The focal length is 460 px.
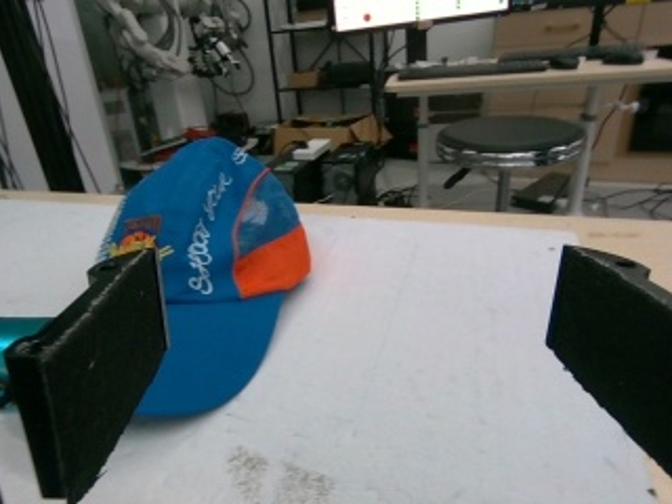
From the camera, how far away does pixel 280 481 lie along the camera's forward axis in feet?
0.647

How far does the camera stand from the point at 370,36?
120.41 inches

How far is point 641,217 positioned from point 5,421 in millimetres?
2233

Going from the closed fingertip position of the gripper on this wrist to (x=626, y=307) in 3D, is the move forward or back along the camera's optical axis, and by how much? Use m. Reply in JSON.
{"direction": "back", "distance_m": 0.034}

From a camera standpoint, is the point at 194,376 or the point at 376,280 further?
the point at 376,280

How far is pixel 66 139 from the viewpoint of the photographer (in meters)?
1.421

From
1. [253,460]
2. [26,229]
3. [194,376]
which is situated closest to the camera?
[253,460]

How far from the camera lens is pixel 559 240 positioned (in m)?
0.385

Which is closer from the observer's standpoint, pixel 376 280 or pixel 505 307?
pixel 505 307

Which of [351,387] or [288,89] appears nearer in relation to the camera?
[351,387]

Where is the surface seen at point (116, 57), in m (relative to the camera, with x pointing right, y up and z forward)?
(-1.472, 1.303, 2.952)

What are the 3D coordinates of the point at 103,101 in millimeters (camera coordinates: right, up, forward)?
(-1492, 965, 2825)

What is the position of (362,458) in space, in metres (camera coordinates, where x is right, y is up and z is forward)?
(0.012, -0.093, 0.206)

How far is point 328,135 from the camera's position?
8.641 feet

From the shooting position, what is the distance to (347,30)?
1688 millimetres

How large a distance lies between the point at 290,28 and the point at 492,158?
2.499m

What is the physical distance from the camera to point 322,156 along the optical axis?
184.1cm

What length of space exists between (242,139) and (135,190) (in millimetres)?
3111

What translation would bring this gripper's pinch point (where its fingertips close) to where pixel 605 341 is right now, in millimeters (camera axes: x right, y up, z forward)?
(46, -8, -28)

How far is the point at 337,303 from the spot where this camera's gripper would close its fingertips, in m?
0.206

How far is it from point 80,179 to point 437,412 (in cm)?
159.5

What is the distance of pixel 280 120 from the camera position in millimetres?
3490

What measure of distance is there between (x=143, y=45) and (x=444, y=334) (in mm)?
2988

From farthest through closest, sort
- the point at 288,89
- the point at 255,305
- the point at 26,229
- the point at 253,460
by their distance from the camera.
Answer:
the point at 288,89 → the point at 26,229 → the point at 255,305 → the point at 253,460

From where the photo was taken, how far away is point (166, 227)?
27.6 centimetres

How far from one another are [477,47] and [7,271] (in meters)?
3.040

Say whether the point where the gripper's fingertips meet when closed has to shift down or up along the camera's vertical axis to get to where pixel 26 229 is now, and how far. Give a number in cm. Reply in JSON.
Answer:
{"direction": "up", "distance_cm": 3.4}
